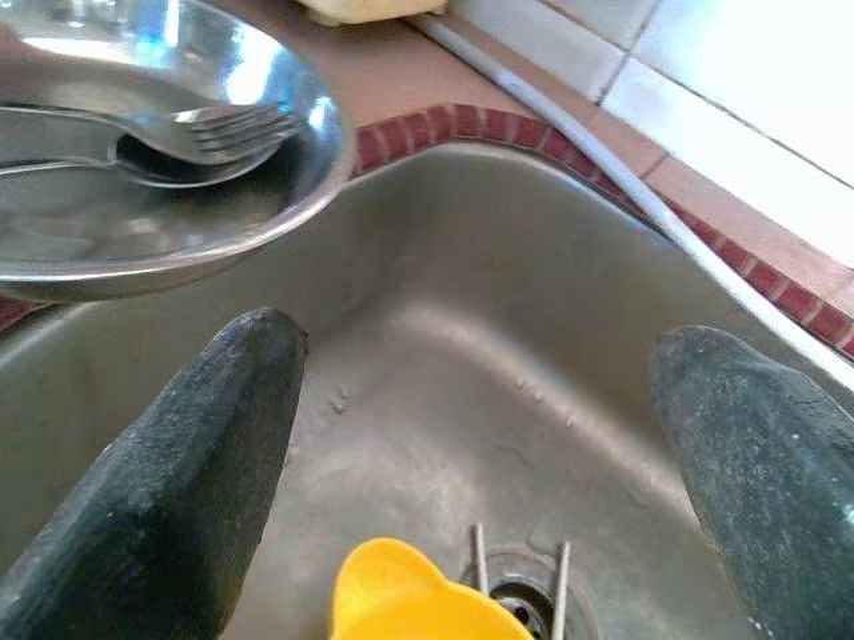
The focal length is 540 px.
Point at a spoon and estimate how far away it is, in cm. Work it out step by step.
Position in the image: (131, 159)
Opposite edges: (139, 183), (140, 142)
Apparent span = √((140 - 139)² + (183 - 142)²) = 41 px
Actual span ≈ 1.4 cm
Depth = focal length × actual span / apparent span = 540 × 1.4 / 41 = 18.4 cm
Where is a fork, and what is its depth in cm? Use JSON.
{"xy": [220, 134], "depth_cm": 19.2}
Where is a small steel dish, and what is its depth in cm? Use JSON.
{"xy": [84, 234], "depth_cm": 16.2}
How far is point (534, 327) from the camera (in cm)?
35.6
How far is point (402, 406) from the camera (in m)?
0.348
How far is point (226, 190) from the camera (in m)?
0.195
